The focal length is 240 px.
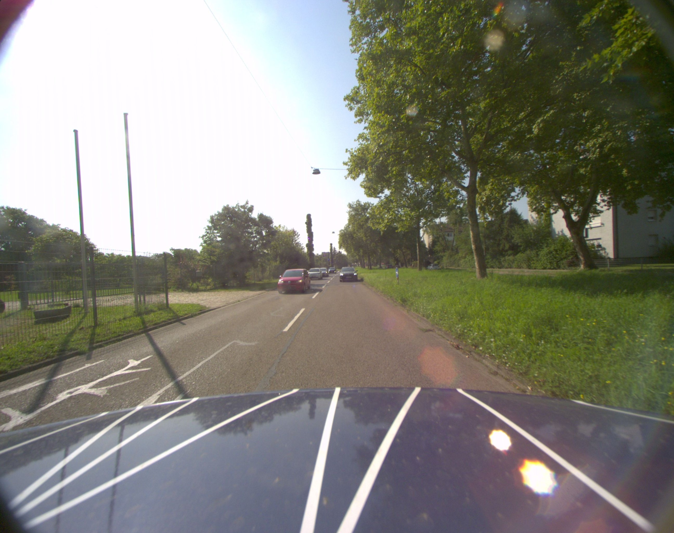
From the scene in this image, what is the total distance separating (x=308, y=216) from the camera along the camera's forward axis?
144ft

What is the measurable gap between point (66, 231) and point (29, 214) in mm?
26211

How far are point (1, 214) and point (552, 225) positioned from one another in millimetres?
94567

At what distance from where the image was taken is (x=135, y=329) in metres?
6.22

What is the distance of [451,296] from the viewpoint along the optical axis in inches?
295

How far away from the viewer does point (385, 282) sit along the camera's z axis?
48.8ft

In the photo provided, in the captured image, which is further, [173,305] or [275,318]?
[173,305]

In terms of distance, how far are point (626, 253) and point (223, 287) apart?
4319 centimetres

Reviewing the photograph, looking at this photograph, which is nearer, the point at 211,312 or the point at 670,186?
the point at 211,312

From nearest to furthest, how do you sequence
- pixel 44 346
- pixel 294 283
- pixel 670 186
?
pixel 44 346 < pixel 294 283 < pixel 670 186

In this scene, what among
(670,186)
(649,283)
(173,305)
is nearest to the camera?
(649,283)

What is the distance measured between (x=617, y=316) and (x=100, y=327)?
11.2 m

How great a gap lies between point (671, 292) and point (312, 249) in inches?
1590

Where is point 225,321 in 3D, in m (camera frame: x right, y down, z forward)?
(-3.73, 1.71, 7.81)

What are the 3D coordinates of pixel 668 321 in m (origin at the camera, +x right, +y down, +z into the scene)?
(5.00, 0.78, 3.58)

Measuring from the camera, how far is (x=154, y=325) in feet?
22.1

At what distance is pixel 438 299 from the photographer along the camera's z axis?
7522mm

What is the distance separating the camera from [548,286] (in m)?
7.87

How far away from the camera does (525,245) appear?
33.8 meters

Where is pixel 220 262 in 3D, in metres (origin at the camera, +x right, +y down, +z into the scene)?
(-10.26, -0.53, 20.58)

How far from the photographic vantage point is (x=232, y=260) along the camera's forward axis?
2032cm

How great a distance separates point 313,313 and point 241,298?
652cm

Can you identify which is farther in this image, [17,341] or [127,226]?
[127,226]
